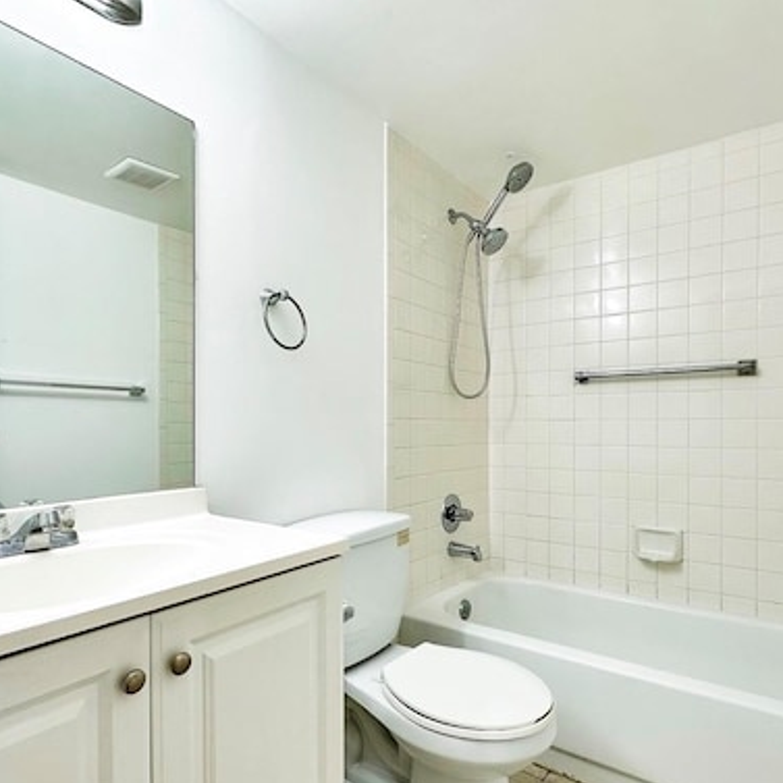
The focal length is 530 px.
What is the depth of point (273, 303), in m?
1.464
